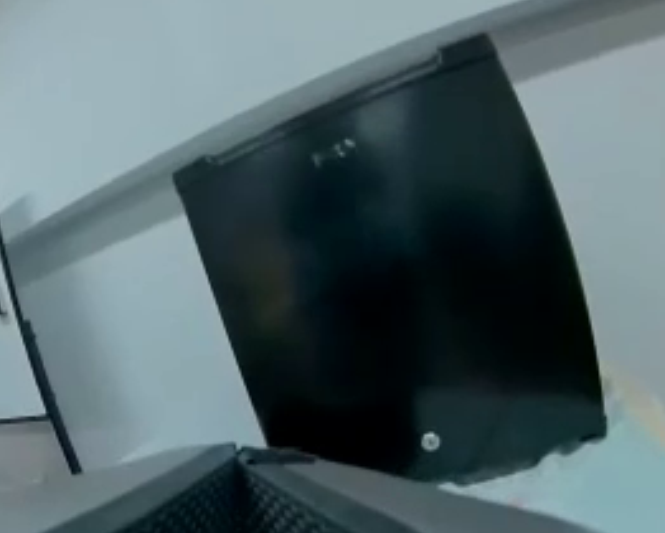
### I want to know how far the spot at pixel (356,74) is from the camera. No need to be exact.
37 inches.

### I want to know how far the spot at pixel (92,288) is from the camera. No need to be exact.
47 inches.

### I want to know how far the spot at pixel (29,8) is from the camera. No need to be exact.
38 inches.

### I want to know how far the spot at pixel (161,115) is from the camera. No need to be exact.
37 inches.

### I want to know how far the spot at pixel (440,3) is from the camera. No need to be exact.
33 inches.

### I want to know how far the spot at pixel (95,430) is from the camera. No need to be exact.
49 inches.

